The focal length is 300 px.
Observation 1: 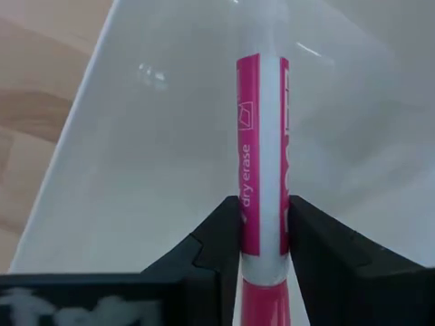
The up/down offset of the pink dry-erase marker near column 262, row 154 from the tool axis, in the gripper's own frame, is 2.6 cm up.
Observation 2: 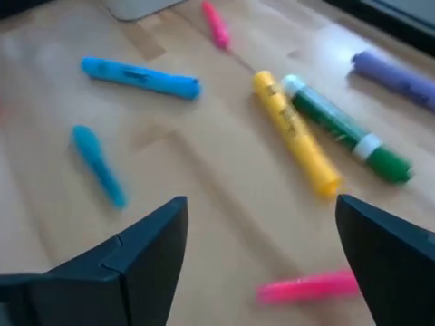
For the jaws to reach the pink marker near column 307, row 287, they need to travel 2.7 cm to the right, 6.9 cm down and 3.3 cm forward.
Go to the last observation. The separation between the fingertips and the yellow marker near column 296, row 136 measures 11.4 cm.
